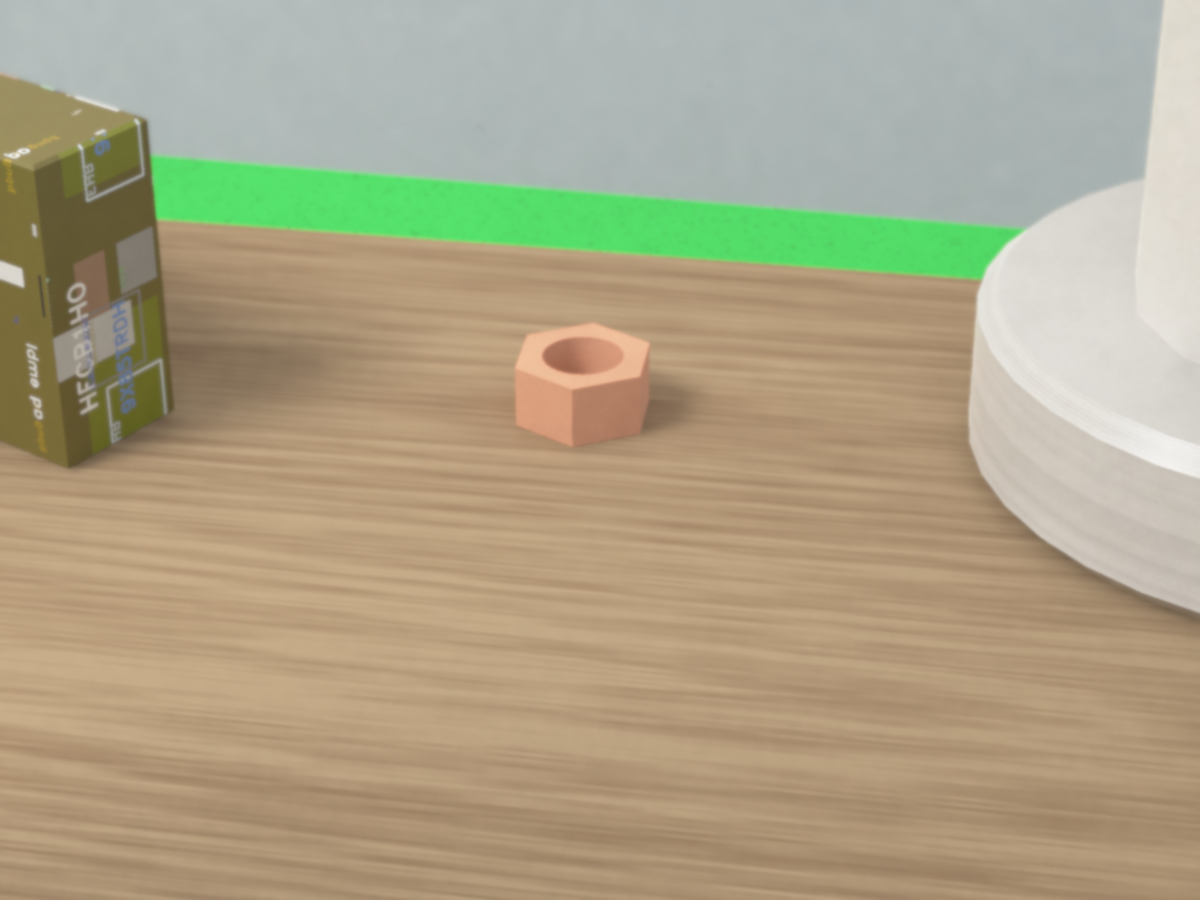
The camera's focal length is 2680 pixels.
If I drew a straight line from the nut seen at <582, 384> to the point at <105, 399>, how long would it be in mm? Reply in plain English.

Measured in 3D, the distance from the nut seen at <582, 384> to the point at <105, 399> is 96 mm.

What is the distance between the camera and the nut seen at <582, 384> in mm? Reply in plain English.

The z-distance from the camera to the nut seen at <582, 384> is 540 mm.

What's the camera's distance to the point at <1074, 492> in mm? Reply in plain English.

The point at <1074, 492> appears at a camera distance of 495 mm.

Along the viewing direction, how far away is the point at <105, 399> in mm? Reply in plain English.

Relative to the camera, the point at <105, 399> sits at a depth of 540 mm.

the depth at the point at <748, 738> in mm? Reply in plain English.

The depth of the point at <748, 738> is 458 mm.

